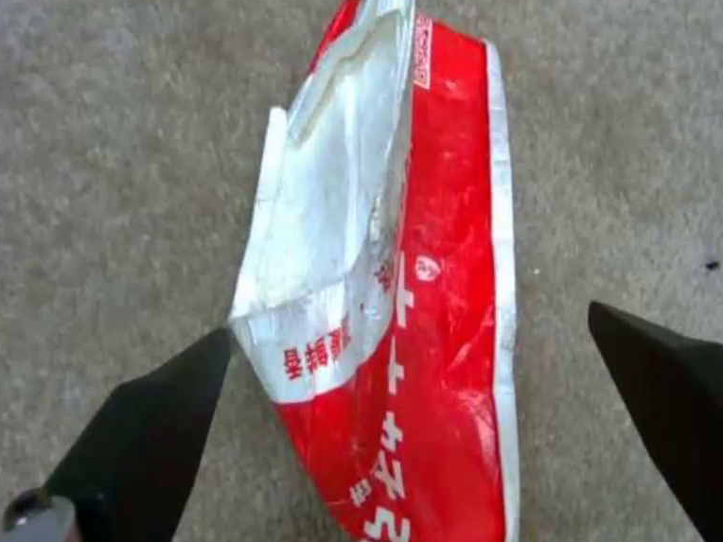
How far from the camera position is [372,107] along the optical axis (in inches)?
5.99

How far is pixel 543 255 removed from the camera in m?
0.194

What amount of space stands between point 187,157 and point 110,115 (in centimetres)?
3.1

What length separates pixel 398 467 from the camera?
14.4 cm

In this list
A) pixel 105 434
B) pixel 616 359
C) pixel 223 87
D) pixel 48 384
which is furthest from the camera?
pixel 223 87

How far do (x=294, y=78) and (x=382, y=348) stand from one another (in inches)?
3.91

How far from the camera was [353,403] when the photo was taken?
0.137m

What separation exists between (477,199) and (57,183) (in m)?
0.152

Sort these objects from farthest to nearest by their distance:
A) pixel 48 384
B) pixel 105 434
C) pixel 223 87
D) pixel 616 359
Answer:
pixel 223 87
pixel 48 384
pixel 616 359
pixel 105 434

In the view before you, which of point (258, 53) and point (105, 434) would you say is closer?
point (105, 434)

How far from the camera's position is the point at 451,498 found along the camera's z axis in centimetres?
14.6

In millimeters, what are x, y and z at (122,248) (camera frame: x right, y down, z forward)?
(-83, -6, 165)

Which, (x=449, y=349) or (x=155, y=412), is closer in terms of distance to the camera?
(x=155, y=412)

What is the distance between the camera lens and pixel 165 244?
168mm

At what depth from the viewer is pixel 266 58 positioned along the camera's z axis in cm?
19.7

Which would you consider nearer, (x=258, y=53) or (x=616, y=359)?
(x=616, y=359)

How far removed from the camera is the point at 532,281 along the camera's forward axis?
19.0 cm

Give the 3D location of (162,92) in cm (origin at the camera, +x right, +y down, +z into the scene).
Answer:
(-7.7, -5.2, 18.4)

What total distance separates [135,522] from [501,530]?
111 millimetres

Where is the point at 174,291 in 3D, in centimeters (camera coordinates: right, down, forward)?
(-6.5, 0.6, 16.4)

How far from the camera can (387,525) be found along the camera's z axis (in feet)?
0.459

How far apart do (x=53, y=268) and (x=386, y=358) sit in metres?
0.114

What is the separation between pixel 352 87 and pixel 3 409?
0.436 ft
